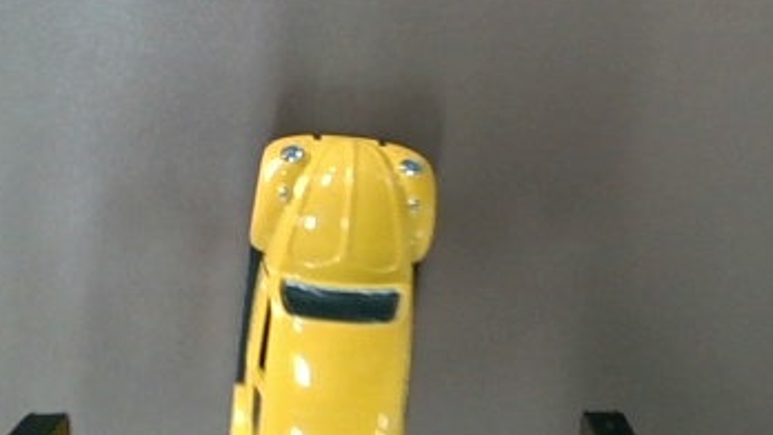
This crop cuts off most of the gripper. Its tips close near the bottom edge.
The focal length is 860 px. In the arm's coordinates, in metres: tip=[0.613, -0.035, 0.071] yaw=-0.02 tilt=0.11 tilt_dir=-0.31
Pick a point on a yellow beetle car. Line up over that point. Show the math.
Yellow beetle car: pixel (343, 209)
Where the gripper would land: (319, 334)
Error right in the image ≈ 0.006 m
Error up in the image ≈ 0.028 m
Image right, in the arm's axes = (cos(yaw), sin(yaw)) = (cos(-0.02), sin(-0.02)) = (1.000, -0.020)
Image up, in the arm's axes = (-sin(yaw), cos(yaw)) = (0.020, 1.000)
Move = error right × image right + error up × image up = 0.006 × (1.000, -0.020) + 0.028 × (0.020, 1.000) = (0.007, 0.028) m
Goal = tip + move = (0.613, -0.035) + (0.007, 0.028) = (0.620, -0.007) m
Length of the move = √(0.007² + 0.028²) = 0.029 m
Lined up before the move (within 0.02 m)? 0.029 ≥ 0.02, so no
